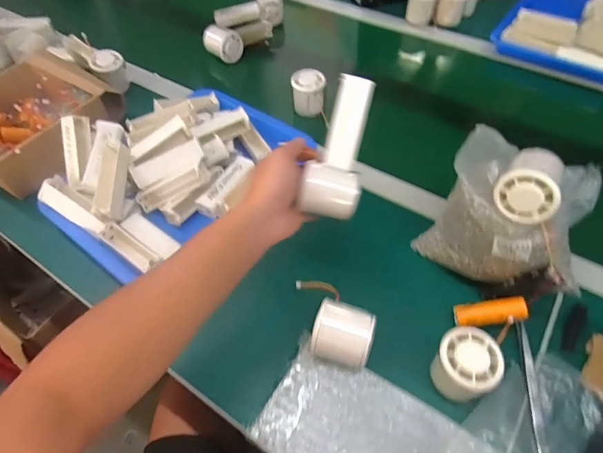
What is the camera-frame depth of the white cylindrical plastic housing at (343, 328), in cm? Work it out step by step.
Edge pixels: (313, 323), (372, 343)
Actual size across the view ≈ 6.7 cm
Size in pixels = √((372 − 313)² + (343 − 323)²) = 62 px
Focal length ≈ 400 px
Distance = focal length × actual size / size in pixels = 400 × 6.7 / 62 = 43.2 cm
